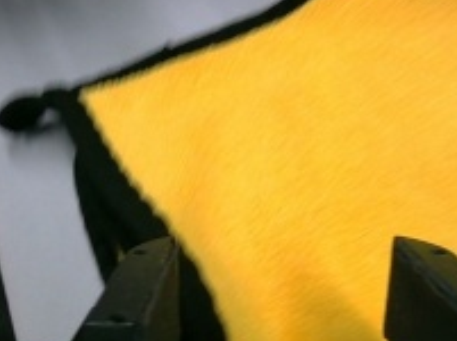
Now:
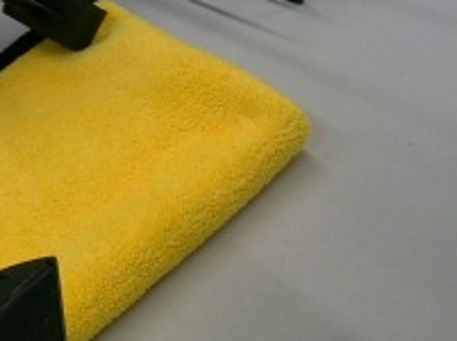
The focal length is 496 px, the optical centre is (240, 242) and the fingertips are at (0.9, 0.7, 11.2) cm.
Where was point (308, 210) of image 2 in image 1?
out of view
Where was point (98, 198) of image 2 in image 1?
out of view
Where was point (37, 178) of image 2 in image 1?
[405, 136]
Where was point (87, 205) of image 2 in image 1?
out of view
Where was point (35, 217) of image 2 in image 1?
[408, 187]
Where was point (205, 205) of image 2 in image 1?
out of view
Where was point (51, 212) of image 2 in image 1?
[429, 187]
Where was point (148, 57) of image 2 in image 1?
out of view
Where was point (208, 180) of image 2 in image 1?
out of view
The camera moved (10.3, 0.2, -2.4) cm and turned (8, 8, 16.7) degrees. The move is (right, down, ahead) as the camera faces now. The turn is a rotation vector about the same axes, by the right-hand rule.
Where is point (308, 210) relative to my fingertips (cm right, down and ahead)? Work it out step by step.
Match in image 1: out of view, so can't triangulate
Estimated depth ≈ 18.5 cm
Right of the camera = (x - centre x) * depth / focal length = (308 - 240) * 18.5 / 496 = 2.5 cm
Down from the camera = (y - centre y) * depth / focal length = (210 - 242) * 18.5 / 496 = -1.2 cm
From the fingertips = (right, down, depth) - fingertips = (2.5, -1.2, 18.5) - (0.9, 0.7, 11.2) = (1.6, -1.9, 7.3) cm
Between the fingers? no
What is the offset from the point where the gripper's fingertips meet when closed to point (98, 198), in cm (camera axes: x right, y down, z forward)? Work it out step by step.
Match in image 1: out of view, so can't triangulate
Estimated depth ≈ 18.2 cm
Right of the camera = (x - centre x) * depth / focal length = (98 - 240) * 18.2 / 496 = -5.2 cm
Down from the camera = (y - centre y) * depth / focal length = (198 - 242) * 18.2 / 496 = -1.6 cm
From the fingertips = (right, down, depth) - fingertips = (-5.2, -1.6, 18.2) - (0.9, 0.7, 11.2) = (-6.1, -2.3, 7.0) cm
Between the fingers? no
